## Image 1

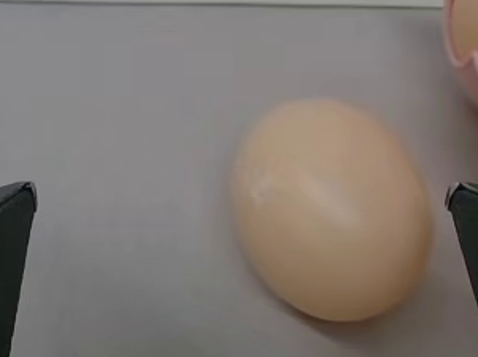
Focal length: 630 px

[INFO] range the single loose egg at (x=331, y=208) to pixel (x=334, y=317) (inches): 1.0
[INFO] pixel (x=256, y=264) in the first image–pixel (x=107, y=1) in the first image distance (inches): 4.1
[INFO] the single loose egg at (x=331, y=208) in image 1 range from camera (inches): 4.9
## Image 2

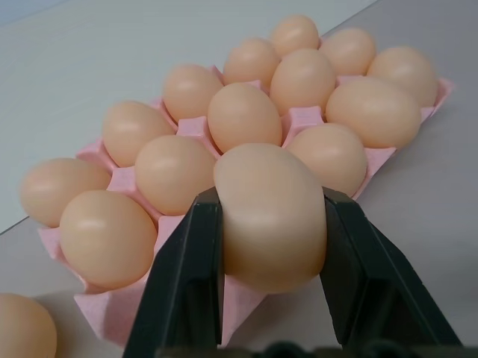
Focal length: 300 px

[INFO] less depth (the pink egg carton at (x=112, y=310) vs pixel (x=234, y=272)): pixel (x=234, y=272)
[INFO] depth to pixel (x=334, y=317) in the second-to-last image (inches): 5.3
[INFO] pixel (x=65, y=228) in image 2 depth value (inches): 4.7
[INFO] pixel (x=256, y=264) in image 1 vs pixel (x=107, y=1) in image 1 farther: pixel (x=107, y=1) in image 1
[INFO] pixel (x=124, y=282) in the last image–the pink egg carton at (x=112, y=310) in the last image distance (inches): 0.5
